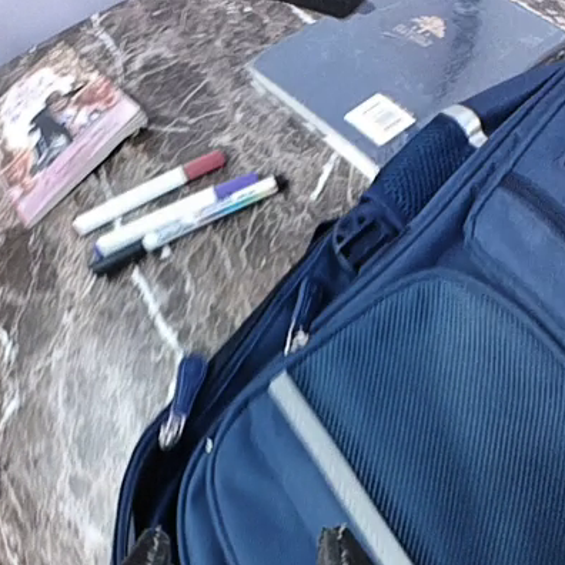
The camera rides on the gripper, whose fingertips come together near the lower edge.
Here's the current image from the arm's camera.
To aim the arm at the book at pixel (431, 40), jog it 13.7 cm right and 13.2 cm up.
